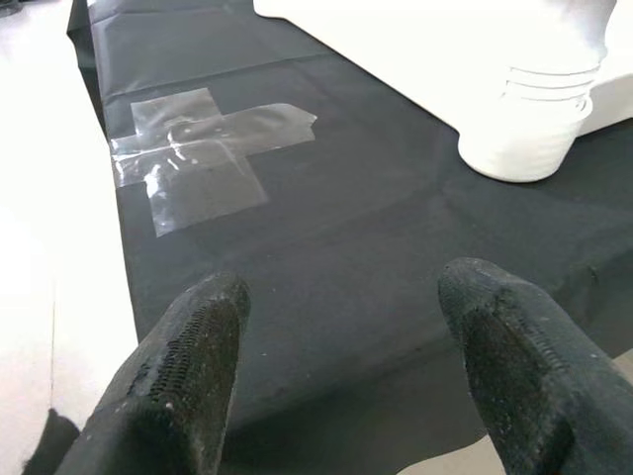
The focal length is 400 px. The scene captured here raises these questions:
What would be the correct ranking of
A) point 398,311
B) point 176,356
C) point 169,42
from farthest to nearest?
point 169,42
point 398,311
point 176,356

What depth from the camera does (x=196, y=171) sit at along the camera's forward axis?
0.256 metres

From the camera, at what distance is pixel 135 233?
21.9 cm

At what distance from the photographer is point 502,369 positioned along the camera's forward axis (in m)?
0.071

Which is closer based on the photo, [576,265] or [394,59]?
[576,265]

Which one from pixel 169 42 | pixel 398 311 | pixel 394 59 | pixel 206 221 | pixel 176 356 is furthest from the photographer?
pixel 169 42

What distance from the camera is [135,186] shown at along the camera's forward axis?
249 millimetres

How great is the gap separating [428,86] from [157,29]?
32.5cm

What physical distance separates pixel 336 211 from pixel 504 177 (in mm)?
104

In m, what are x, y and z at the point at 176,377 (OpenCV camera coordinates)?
(-0.023, 0.021, 0.063)

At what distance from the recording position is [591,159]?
25.8cm

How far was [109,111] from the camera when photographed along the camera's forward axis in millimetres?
319

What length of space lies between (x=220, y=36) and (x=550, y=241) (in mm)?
379

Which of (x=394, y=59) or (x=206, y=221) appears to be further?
(x=394, y=59)

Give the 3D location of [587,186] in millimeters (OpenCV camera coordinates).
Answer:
(159, -33, 240)

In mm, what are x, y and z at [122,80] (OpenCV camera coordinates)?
(-176, -142, 352)

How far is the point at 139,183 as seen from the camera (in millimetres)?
251

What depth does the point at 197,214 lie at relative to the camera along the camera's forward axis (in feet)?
0.746

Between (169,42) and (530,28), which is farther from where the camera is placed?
(169,42)

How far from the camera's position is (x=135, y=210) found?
9.17 inches

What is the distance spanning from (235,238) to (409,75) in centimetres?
19.7

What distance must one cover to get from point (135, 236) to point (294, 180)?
0.311 feet

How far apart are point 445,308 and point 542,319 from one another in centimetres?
3.1
